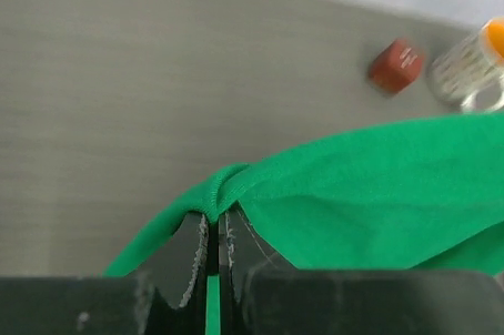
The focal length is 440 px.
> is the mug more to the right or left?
right
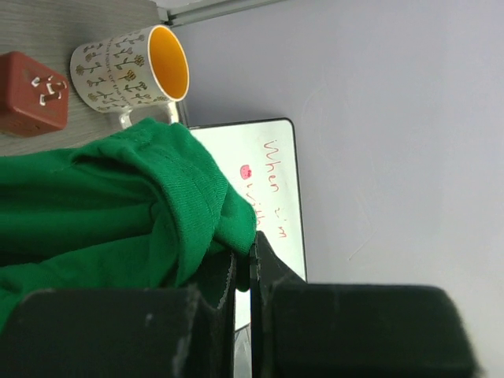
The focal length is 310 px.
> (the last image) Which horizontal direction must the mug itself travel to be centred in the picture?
right
